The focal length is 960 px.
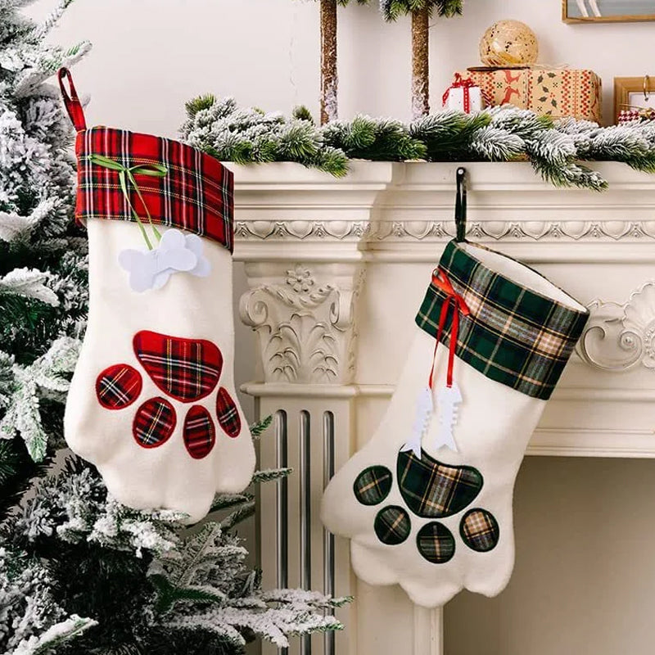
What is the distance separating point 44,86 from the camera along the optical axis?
3.66 ft

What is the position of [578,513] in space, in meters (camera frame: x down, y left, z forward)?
(0.33, -0.44, 1.67)

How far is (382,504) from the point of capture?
1.30m

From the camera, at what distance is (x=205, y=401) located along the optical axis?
105 centimetres

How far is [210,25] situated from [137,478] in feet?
3.00

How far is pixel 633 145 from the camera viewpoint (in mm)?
1220

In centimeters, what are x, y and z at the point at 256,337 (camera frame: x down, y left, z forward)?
(1, 10, 135)

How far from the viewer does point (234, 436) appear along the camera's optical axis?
1103 mm

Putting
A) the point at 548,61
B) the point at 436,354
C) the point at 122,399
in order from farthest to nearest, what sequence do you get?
the point at 548,61 > the point at 436,354 > the point at 122,399

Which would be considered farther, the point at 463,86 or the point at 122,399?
the point at 463,86

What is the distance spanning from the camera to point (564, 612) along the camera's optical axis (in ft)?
5.56

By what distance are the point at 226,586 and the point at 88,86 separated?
90cm

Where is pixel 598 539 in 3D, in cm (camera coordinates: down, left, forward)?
(37, -47, 167)

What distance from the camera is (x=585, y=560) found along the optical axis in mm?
1678

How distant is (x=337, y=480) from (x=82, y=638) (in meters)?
0.41

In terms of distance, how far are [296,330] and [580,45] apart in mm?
670

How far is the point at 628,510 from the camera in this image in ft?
5.43

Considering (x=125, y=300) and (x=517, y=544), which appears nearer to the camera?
(x=125, y=300)

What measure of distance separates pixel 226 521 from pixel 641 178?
709mm

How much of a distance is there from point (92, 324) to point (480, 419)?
517mm

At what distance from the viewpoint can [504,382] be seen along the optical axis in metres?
1.23

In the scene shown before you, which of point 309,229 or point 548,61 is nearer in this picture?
point 309,229

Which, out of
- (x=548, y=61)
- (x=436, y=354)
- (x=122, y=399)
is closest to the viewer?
(x=122, y=399)
